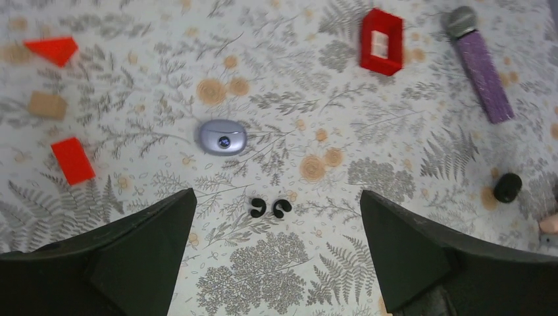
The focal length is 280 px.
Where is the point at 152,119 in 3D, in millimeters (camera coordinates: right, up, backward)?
(-165, 53, -364)

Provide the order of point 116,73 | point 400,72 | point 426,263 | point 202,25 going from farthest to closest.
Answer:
point 400,72 > point 202,25 > point 116,73 > point 426,263

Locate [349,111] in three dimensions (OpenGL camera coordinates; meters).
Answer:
(0.112, 0.080, -0.461)

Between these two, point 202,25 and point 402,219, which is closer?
point 402,219

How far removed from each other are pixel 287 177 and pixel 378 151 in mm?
166

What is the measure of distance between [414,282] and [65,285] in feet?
0.31

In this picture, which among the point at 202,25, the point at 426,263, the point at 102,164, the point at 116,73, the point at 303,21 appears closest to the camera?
the point at 426,263

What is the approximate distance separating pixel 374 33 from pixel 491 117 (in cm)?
29.3

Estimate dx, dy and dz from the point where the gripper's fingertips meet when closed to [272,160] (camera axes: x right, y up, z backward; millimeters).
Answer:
(-9, 19, -257)

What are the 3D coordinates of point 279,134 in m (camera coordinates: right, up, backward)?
(-0.001, 0.039, -0.416)

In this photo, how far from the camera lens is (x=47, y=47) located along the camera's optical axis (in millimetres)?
320

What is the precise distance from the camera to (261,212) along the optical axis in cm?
38.3

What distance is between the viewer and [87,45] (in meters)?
0.35

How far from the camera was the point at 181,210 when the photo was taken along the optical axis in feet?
0.42

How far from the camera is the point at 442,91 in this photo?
537mm

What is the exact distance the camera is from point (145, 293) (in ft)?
0.32

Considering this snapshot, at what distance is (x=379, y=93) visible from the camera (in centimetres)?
48.8

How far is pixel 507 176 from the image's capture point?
533mm

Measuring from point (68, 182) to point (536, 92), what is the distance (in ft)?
2.93

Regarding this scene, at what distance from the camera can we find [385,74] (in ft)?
1.63

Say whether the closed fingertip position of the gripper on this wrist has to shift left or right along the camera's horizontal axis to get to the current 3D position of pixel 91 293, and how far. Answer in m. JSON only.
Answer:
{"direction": "left", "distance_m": 0.045}

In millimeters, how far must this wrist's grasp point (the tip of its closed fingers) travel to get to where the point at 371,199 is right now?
48

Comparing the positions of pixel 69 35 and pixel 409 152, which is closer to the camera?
pixel 69 35

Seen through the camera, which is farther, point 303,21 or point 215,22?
point 303,21

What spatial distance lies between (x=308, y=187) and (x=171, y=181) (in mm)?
190

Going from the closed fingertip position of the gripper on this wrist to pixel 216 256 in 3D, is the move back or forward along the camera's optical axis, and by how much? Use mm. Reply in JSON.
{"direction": "forward", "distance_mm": 211}

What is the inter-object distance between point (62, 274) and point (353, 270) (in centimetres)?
41.2
